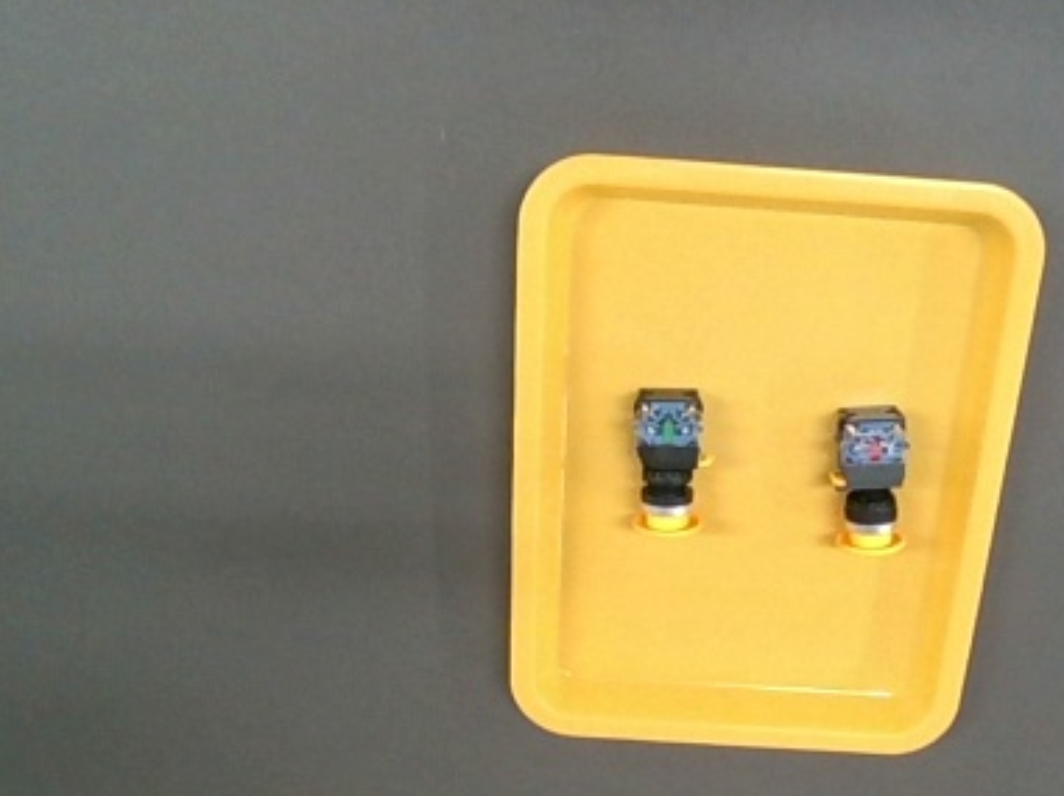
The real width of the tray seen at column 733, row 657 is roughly 26.6 cm.
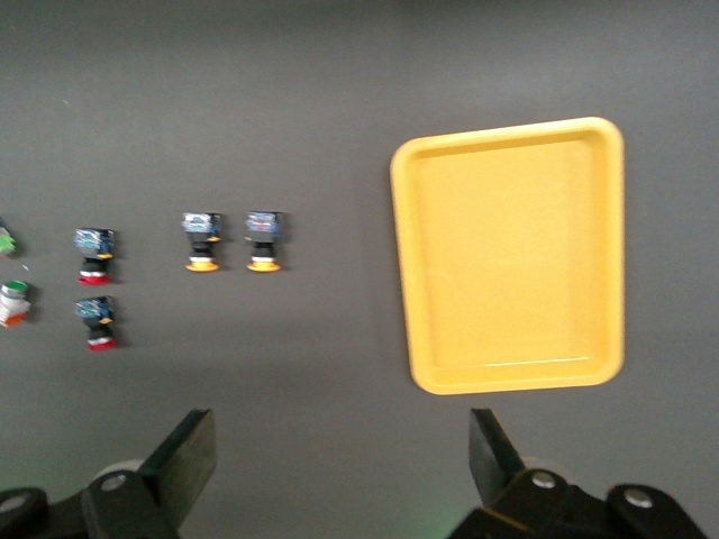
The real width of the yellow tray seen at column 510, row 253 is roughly 26.8 cm.
